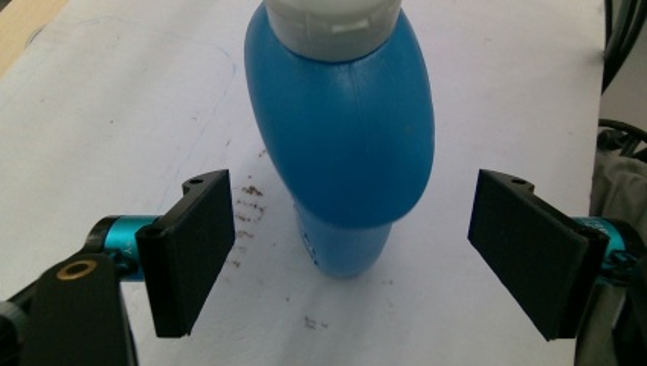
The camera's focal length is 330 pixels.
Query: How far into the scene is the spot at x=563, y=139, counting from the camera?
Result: Approximately 10.5in.
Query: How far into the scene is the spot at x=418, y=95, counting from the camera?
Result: Approximately 3.5in.
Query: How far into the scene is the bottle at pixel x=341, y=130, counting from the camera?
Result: Approximately 3.4in.
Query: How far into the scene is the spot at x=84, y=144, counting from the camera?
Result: Approximately 10.8in.
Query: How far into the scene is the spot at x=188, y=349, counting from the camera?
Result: Approximately 8.5in.
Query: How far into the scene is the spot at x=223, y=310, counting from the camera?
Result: Approximately 8.8in.
